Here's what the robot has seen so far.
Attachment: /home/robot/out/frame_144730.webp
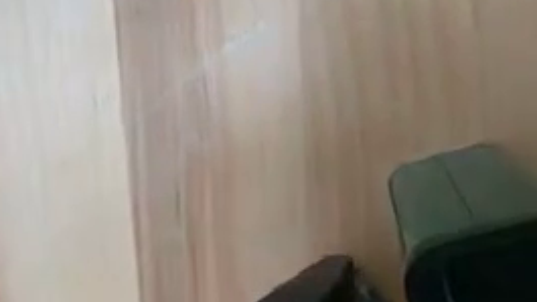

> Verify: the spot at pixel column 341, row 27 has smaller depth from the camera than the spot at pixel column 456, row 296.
No
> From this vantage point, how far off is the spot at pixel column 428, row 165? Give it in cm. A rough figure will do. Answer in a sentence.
The camera is 16 centimeters from the spot at pixel column 428, row 165.
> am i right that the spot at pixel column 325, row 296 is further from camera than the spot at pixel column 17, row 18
No
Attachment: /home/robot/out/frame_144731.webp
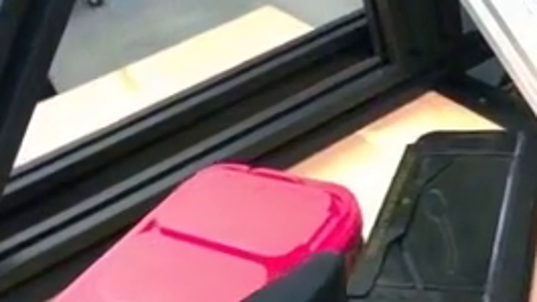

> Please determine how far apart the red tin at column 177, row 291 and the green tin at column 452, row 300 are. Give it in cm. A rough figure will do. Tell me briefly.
About 6 centimeters apart.
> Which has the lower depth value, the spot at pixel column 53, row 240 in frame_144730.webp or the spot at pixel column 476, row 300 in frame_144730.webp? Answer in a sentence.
The spot at pixel column 476, row 300 in frame_144730.webp is in front.
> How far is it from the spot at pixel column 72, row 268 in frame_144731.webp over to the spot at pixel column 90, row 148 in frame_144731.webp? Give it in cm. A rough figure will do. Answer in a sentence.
They're about 7 centimeters apart.
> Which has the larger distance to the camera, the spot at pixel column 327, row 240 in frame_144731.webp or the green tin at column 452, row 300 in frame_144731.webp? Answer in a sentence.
The farther one is the spot at pixel column 327, row 240 in frame_144731.webp.
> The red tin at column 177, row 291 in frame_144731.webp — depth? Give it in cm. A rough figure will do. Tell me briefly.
Maybe 13 centimeters.
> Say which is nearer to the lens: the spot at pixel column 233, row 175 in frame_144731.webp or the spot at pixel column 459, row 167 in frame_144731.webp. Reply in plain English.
Going with the spot at pixel column 459, row 167 in frame_144731.webp.
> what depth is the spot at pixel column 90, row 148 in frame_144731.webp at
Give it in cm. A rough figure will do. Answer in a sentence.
Its depth is about 32 centimeters.
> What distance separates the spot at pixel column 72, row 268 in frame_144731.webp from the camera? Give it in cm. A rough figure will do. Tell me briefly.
Around 27 centimeters.
